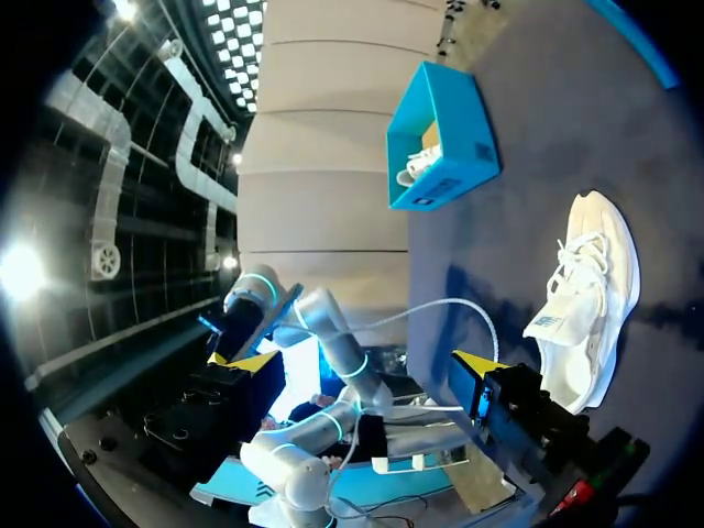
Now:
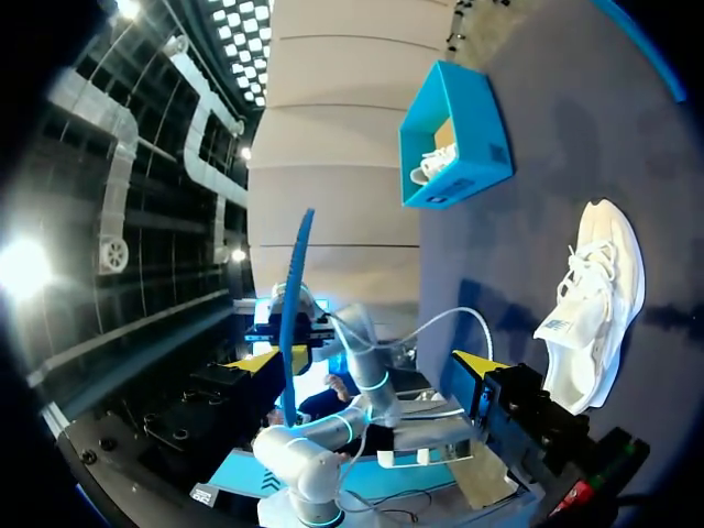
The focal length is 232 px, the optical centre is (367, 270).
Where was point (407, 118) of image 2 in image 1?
[394, 120]
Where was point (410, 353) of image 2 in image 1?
[402, 358]
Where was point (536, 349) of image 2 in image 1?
[526, 348]
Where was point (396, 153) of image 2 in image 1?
[384, 156]
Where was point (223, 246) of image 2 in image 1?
[215, 254]
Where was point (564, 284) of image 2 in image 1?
[555, 279]
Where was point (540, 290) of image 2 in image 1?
[530, 287]
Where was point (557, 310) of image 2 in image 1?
[547, 307]
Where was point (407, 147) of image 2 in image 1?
[394, 150]
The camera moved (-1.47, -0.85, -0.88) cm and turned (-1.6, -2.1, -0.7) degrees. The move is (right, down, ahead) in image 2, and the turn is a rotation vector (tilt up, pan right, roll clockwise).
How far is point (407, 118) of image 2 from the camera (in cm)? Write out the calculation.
Match in image 1: (394, 120)
Lens distortion: too large to triangulate
Depth ≈ 62.3 cm
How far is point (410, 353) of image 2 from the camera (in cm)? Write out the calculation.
Match in image 1: (402, 358)
Lens distortion: small
With the camera's turn undone = (402, 358) rotated by (1.6, 2.1, 0.7) degrees = (409, 352)
Parallax in x = 409 - 410 = -1 px, too small to triangulate
Depth ≈ 223.8 cm
